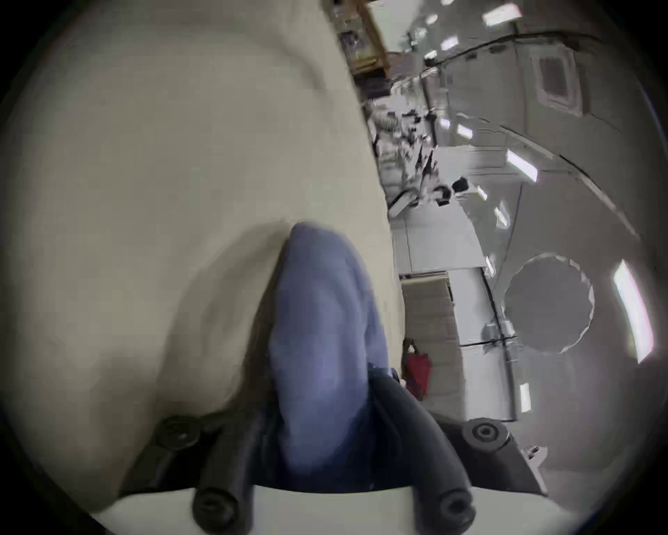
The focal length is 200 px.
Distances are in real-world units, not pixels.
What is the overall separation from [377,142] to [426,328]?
4.441 m

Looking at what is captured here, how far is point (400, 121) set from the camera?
2.703m

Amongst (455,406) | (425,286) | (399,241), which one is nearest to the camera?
(455,406)

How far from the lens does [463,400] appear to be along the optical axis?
0.703 meters

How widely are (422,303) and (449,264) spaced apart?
189.1cm

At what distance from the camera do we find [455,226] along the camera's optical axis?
299.6 centimetres

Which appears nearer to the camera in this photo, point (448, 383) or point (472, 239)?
point (448, 383)

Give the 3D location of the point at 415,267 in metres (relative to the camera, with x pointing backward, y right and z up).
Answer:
(-2.878, 1.251, 0.009)

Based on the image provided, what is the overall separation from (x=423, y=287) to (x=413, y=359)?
0.607 meters

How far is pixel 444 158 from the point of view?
4.514 meters

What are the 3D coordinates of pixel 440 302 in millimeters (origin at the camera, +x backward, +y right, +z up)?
(-1170, 695, -227)

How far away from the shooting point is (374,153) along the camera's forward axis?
4.188 meters

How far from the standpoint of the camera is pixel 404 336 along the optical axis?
1.062 metres

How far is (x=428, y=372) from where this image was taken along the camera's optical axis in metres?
0.843

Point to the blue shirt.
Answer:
(318, 343)

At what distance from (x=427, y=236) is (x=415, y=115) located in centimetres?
215.0

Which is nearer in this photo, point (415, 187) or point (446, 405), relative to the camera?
point (446, 405)

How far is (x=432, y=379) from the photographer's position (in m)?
0.833
